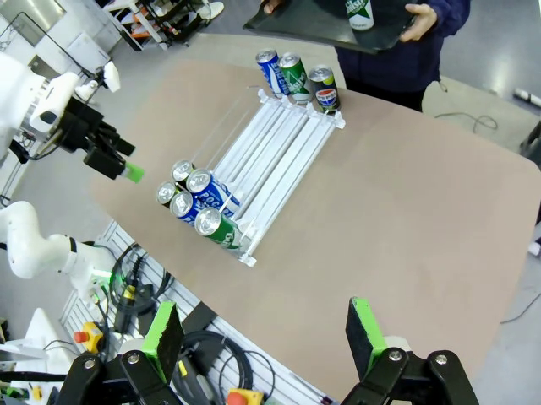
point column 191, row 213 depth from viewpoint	55.3 cm
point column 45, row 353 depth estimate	82.4 cm
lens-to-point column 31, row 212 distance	68.5 cm
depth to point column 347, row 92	69.2 cm
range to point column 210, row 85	88.9 cm
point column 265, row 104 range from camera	76.3 cm
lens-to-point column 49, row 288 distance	213.3 cm
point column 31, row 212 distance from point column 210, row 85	65.9 cm
